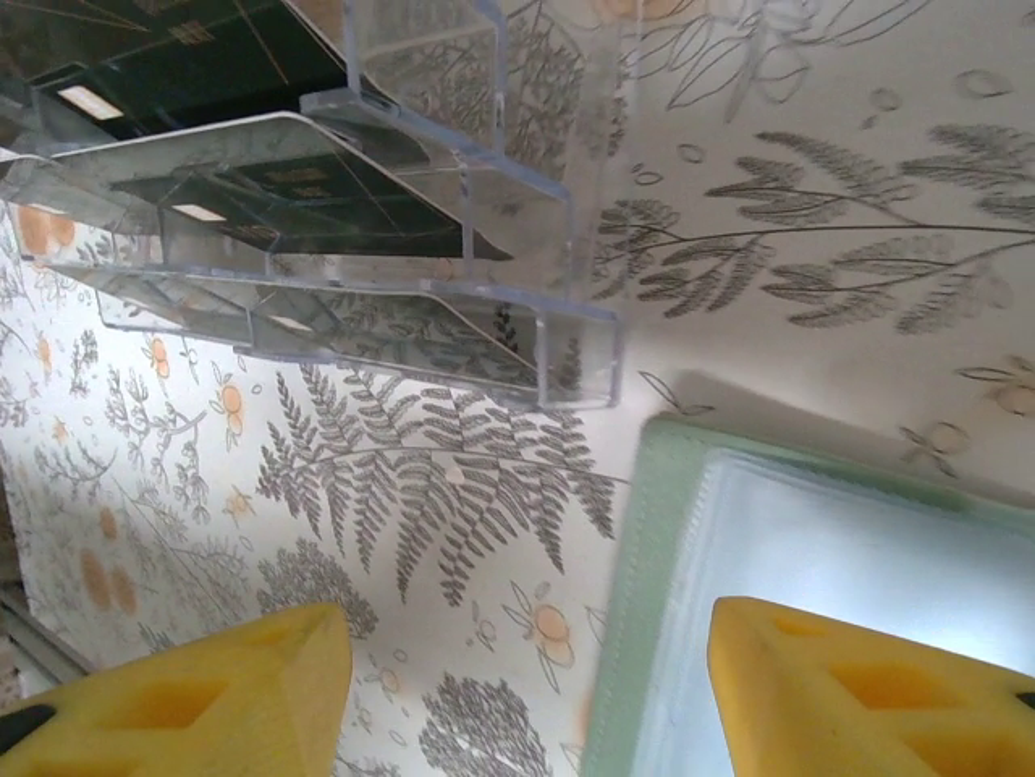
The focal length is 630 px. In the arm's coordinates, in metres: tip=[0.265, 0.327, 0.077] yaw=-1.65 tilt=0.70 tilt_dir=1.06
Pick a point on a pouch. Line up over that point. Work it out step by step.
Pouch: at (647, 536)
Going straight down, the gripper lands at: (691, 511)
Gap right in the picture ≈ -0.010 m
Gap up in the picture ≈ -0.008 m
Picture right, in the arm's axes = (cos(yaw), sin(yaw)) = (cos(-1.65), sin(-1.65)) = (-0.079, -0.997)
Picture up, in the arm's axes = (-sin(yaw), cos(yaw)) = (0.997, -0.079)
Move = gap right · picture right + gap up · picture up = -0.010 · (-0.079, -0.997) + (-0.008) · (0.997, -0.079) = (-0.007, 0.011) m
Goal = tip + move = (0.265, 0.327) + (-0.007, 0.011) = (0.258, 0.338) m
Distance to move = √((-0.007)² + 0.011²) = 0.013 m
Lined up already (within 0.02 m)? 0.013 < 0.02, so yes
